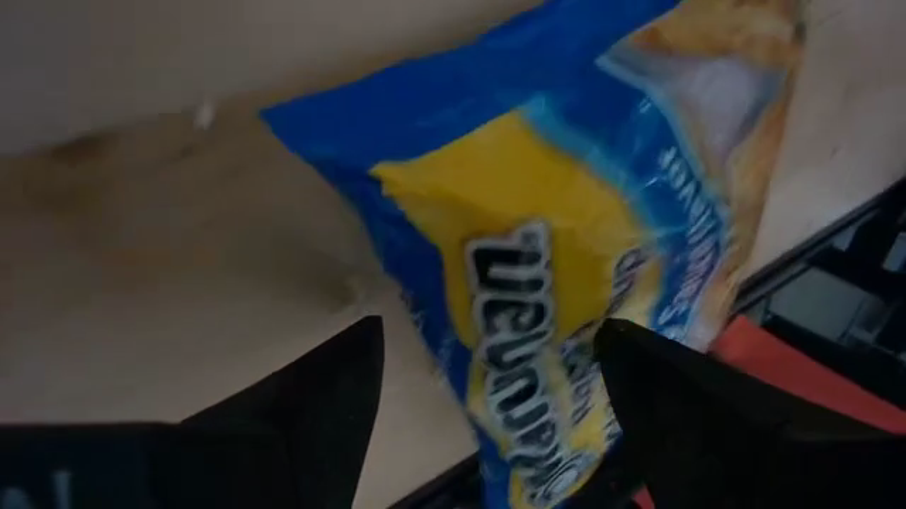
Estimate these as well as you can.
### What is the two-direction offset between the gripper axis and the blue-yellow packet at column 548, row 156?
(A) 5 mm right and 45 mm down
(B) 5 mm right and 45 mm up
(B)

